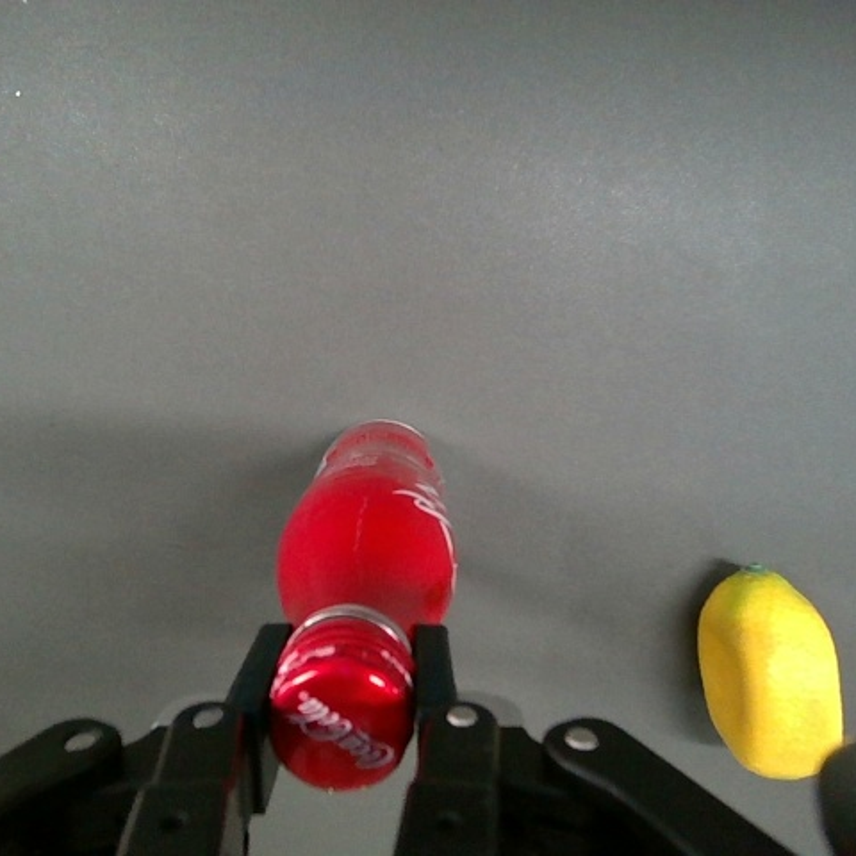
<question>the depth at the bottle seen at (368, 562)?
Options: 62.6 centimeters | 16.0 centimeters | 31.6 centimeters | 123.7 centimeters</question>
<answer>16.0 centimeters</answer>
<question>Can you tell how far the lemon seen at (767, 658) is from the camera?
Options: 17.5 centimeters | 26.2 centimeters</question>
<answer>26.2 centimeters</answer>
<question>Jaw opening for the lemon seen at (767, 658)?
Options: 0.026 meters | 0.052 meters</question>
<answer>0.052 meters</answer>
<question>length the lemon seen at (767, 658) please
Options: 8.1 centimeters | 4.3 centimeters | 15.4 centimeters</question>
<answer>8.1 centimeters</answer>
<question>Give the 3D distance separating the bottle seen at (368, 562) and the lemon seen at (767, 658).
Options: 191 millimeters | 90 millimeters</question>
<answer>191 millimeters</answer>
